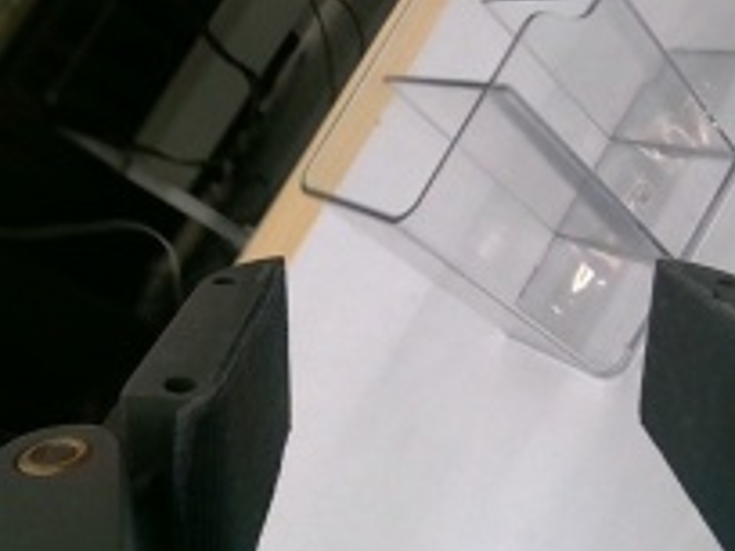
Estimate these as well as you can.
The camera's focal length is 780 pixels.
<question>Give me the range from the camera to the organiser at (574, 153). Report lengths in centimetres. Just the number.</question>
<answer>20.3</answer>
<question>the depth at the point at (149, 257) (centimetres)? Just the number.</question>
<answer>189.1</answer>
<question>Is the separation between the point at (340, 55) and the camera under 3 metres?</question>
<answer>yep</answer>
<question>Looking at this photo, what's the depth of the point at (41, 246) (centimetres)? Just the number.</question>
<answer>176.3</answer>
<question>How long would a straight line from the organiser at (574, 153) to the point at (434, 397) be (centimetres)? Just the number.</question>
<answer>12.9</answer>
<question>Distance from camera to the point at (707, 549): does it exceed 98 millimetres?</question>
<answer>yep</answer>
